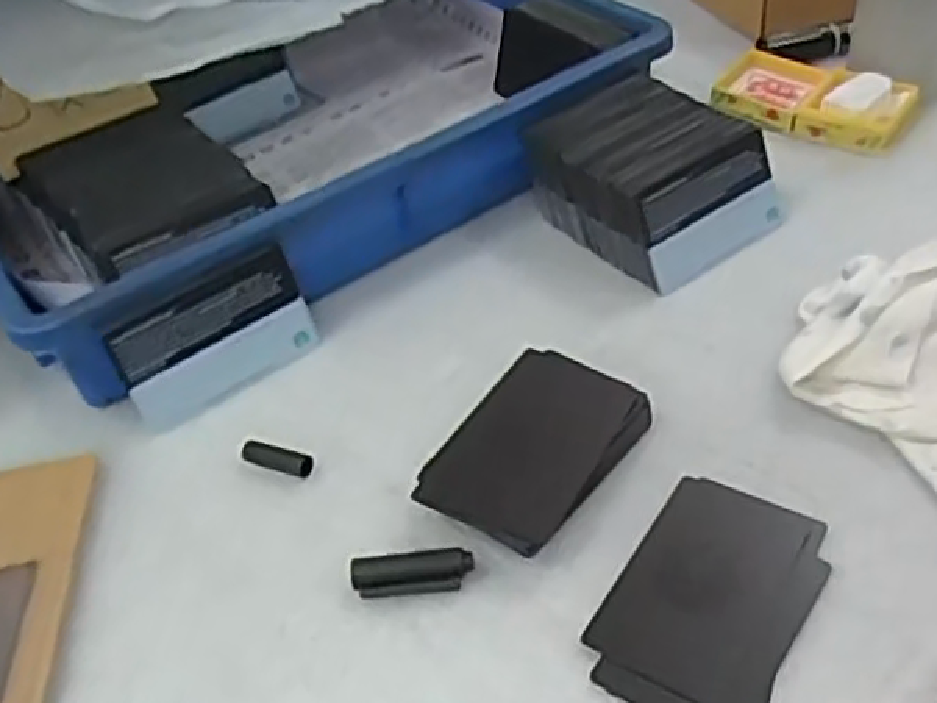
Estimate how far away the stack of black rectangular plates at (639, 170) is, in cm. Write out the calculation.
Edges: (556, 228), (759, 129)
Actual span: about 11.6 cm
Apparent span = sqrt((759 - 556)^2 + (228 - 129)^2) = 226 px
Focal length: about 1010 px
Distance from the camera = focal length * actual span / apparent span = 1010 * 11.6 / 226 = 51.8 cm
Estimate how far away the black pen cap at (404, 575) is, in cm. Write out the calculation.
Edges: (350, 579), (474, 567)
Actual span: about 4.7 cm
Apparent span = sqrt((474 - 350)^2 + (579 - 567)^2) = 125 px
Distance from the camera = focal length * actual span / apparent span = 1010 * 4.7 / 125 = 38.0 cm
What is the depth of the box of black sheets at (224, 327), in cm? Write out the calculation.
Edges: (127, 387), (299, 291)
Actual span: about 8.9 cm
Apparent span = sqrt((299 - 127)^2 + (387 - 291)^2) = 197 px
Distance from the camera = focal length * actual span / apparent span = 1010 * 8.9 / 197 = 45.6 cm
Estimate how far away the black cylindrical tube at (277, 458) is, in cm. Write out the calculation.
Edges: (241, 449), (313, 468)
Actual span: about 3.1 cm
Apparent span = sqrt((313 - 241)^2 + (468 - 449)^2) = 74 px
Distance from the camera = focal length * actual span / apparent span = 1010 * 3.1 / 74 = 42.3 cm
